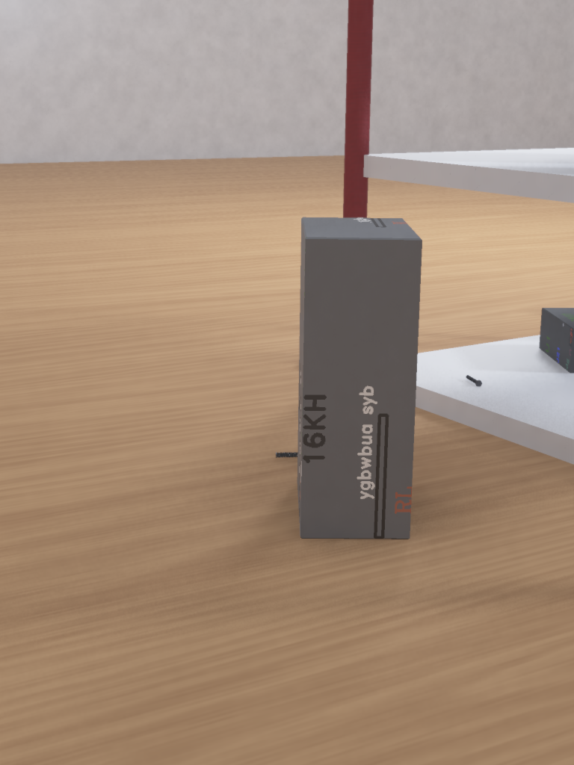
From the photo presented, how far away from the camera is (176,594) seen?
0.576 metres

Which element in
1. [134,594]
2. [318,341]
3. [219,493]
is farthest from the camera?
[219,493]

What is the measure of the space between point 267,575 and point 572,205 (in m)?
1.966

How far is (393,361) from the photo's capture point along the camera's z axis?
2.040 ft

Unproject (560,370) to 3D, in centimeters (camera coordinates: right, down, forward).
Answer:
(22.6, -1.0, 96.0)

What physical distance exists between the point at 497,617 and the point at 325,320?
17.6cm

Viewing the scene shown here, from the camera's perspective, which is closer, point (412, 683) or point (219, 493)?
point (412, 683)

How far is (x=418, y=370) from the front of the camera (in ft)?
3.138

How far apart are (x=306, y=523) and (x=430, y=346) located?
50.6cm

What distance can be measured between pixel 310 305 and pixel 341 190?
6.880 ft

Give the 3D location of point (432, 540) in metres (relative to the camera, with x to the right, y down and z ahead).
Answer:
(0.081, 0.088, 0.647)

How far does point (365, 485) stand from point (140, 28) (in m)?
3.075

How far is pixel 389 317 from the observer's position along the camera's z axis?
0.616m

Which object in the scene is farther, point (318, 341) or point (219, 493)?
point (219, 493)

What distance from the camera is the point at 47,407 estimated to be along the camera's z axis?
0.897 m

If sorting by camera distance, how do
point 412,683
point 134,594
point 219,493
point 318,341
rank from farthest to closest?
point 219,493
point 318,341
point 134,594
point 412,683

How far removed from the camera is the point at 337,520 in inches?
25.36

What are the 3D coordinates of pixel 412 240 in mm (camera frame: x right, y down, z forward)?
(65, -74, 605)

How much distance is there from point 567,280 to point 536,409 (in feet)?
2.283

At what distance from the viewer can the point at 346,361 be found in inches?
24.47

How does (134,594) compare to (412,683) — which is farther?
(134,594)

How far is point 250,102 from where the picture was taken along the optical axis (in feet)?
12.145

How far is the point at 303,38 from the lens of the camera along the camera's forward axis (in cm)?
374.4
